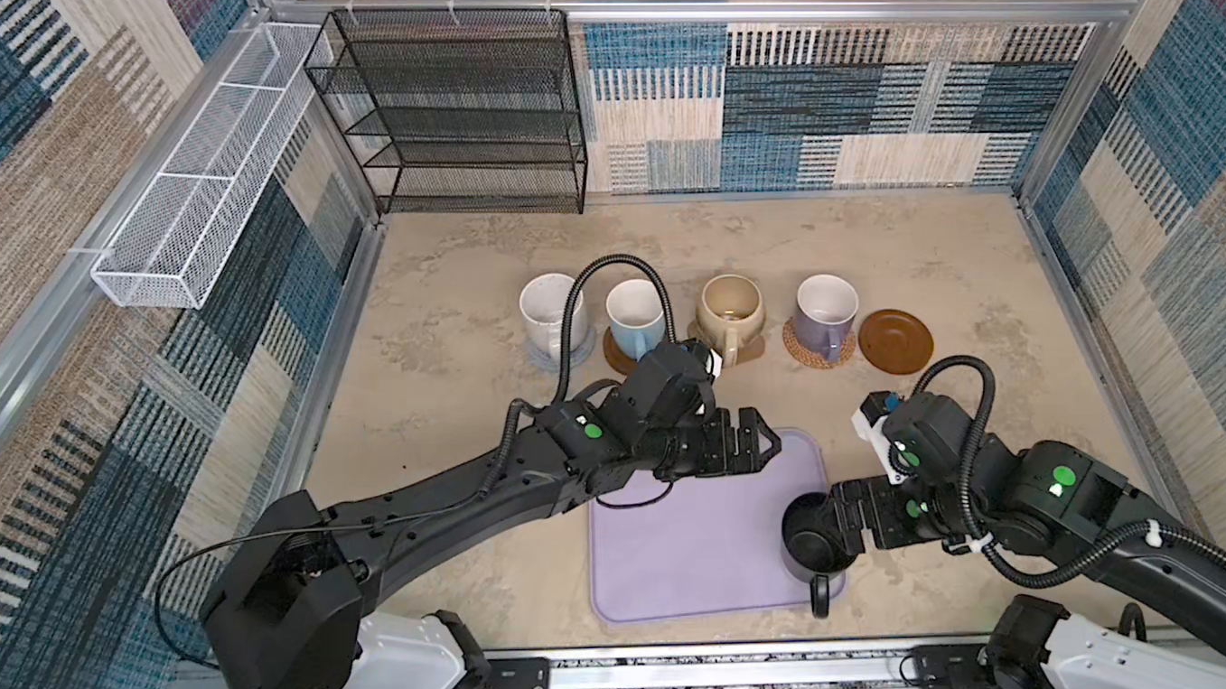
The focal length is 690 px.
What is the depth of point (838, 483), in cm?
66.4
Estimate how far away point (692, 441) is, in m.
0.685
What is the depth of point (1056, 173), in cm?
118.3
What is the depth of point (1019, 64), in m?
1.071
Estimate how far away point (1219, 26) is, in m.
0.821
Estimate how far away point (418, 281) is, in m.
1.126
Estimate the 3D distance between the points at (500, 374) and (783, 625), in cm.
50.5
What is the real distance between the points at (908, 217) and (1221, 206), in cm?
44.8
